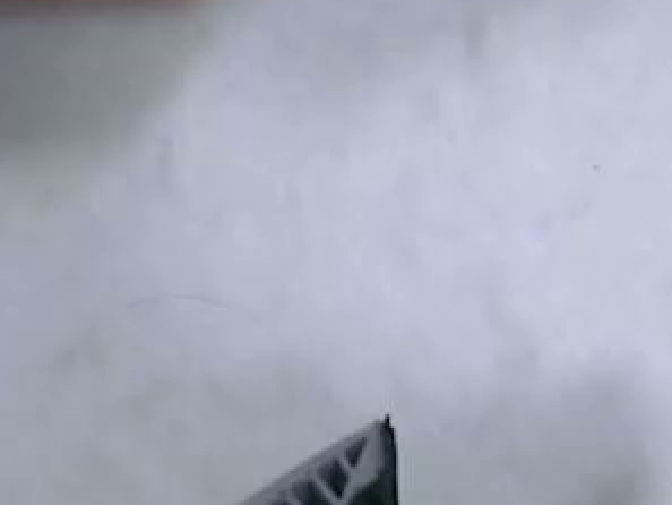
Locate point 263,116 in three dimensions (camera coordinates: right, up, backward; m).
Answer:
(-0.013, 0.025, -0.192)

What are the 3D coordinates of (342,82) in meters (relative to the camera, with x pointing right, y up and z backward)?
(0.001, 0.031, -0.189)

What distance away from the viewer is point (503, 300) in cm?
17.5

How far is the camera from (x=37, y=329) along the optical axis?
0.198 metres

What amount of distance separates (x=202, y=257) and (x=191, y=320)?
1.2cm

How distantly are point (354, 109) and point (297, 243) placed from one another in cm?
2.6

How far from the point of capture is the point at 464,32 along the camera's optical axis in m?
0.184

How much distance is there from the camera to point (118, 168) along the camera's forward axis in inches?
7.80

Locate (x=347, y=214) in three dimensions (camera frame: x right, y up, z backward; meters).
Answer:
(0.002, 0.007, -0.185)

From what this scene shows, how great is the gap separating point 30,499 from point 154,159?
6.5cm

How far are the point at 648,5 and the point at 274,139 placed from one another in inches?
2.81

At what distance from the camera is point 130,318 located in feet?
0.633

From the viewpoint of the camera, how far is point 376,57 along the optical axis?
188 millimetres

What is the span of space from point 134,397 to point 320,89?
0.214ft

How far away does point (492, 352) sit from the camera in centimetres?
17.4

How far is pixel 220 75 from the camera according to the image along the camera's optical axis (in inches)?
7.69

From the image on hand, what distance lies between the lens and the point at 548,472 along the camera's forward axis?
16.9cm

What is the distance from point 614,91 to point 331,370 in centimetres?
7.0
